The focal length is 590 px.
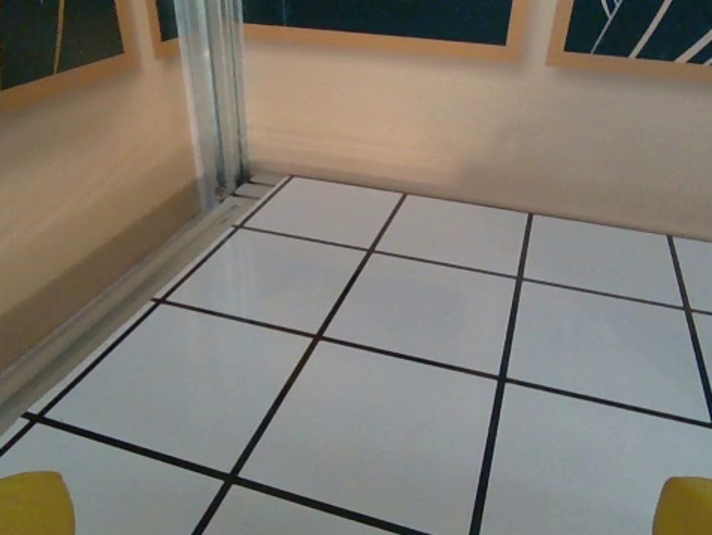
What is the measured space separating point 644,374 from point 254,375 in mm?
199

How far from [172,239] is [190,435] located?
19.5 cm

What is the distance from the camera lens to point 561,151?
46.2 cm

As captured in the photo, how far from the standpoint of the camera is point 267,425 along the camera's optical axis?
0.879 feet

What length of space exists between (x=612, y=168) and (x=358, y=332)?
261 mm

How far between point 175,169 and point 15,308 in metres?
0.188

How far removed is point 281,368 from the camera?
29.9 centimetres

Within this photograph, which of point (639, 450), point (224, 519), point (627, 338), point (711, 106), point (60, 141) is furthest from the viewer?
point (711, 106)

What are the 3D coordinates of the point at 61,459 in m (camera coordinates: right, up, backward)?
(-0.125, -0.081, -0.245)

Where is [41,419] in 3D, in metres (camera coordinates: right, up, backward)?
(-0.144, -0.069, -0.264)

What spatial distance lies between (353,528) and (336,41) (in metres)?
0.382

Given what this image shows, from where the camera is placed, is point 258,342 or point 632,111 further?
point 632,111

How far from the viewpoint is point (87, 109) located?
0.389 meters

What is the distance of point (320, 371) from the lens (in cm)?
29.7

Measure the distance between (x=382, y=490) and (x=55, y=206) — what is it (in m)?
0.273

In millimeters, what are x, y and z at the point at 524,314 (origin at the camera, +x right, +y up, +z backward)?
(98, -28, -343)

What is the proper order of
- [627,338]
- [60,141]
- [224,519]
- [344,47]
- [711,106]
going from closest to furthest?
[224,519], [627,338], [60,141], [711,106], [344,47]

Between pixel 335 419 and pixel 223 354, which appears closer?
pixel 335 419

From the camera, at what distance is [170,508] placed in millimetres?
226

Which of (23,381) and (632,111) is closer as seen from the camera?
(23,381)

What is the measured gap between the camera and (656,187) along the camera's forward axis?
0.453m

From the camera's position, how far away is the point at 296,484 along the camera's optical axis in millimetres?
238

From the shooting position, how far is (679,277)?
384 mm
